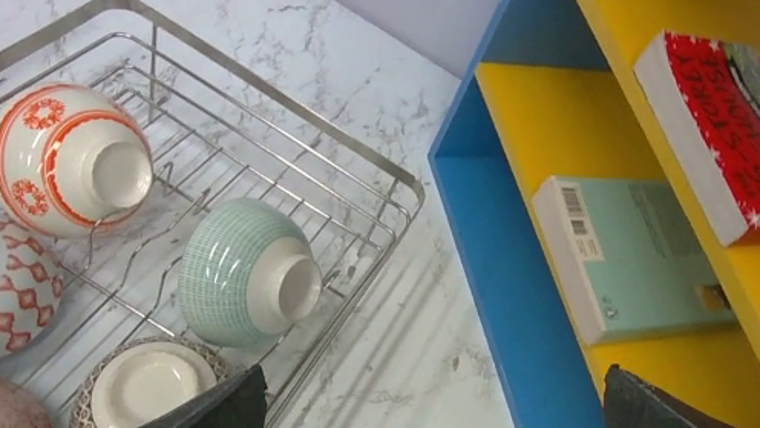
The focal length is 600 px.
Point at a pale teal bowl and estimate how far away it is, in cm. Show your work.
Location: (250, 278)
Edges: (184, 317), (302, 232)
Apparent span = sqrt((302 - 184)^2 + (317 - 232)^2) = 145 px
Physical span: about 10.0 cm
Depth = focal length * physical span / apparent span = 600 * 10.0 / 145 = 41.4 cm
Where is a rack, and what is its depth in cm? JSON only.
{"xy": [230, 138], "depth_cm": 58.4}
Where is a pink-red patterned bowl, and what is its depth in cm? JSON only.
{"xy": [2, 427], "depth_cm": 35.5}
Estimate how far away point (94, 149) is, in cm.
39.7
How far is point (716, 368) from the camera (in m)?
0.446
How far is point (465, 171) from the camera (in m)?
0.647
